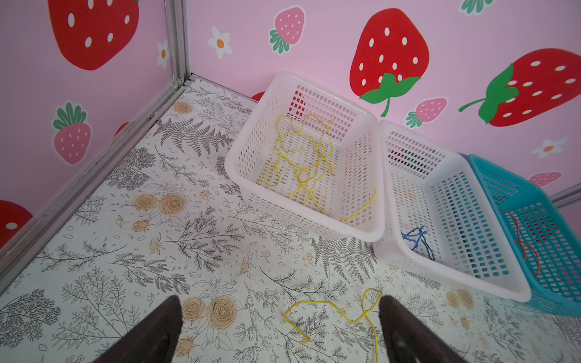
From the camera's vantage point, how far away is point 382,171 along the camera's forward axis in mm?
391

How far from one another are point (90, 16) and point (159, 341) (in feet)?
1.432

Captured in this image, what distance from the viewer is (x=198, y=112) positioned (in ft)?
1.562

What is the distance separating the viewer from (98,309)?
24.9 centimetres

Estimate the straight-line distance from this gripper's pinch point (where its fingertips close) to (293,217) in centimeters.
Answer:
25.9

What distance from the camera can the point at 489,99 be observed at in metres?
0.493

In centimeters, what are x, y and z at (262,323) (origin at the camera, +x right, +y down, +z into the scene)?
(-2.8, 17.9, 29.4)

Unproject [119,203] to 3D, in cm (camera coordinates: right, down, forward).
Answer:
(-25.6, 1.9, 32.0)

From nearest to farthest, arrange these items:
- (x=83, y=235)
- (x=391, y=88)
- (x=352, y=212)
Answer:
(x=83, y=235)
(x=352, y=212)
(x=391, y=88)

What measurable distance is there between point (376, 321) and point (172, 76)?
0.710m

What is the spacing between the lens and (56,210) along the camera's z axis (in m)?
0.327

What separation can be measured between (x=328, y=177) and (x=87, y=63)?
0.473m

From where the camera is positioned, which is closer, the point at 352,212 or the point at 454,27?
the point at 352,212

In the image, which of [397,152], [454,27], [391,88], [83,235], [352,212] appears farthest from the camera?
[397,152]

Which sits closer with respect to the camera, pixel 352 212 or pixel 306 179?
pixel 352 212

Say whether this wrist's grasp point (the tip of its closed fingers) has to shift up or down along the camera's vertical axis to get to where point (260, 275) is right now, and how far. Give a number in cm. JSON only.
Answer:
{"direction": "down", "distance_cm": 7.6}

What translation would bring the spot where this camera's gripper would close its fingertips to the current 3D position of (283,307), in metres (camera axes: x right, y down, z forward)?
(0.003, 0.118, 0.219)

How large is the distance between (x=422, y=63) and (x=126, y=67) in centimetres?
63.1

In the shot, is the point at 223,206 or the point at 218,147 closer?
the point at 223,206

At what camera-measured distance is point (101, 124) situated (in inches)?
14.86

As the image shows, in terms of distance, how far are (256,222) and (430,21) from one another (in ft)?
1.697

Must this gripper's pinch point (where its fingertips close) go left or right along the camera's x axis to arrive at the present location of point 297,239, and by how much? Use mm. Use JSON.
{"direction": "right", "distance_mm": 30}

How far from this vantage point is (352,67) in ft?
1.635

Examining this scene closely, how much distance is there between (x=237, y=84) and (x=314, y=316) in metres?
0.559

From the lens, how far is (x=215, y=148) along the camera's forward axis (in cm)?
43.5

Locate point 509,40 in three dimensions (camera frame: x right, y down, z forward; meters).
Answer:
(0.461, -0.285, 0.414)

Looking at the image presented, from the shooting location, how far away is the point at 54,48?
0.874 ft
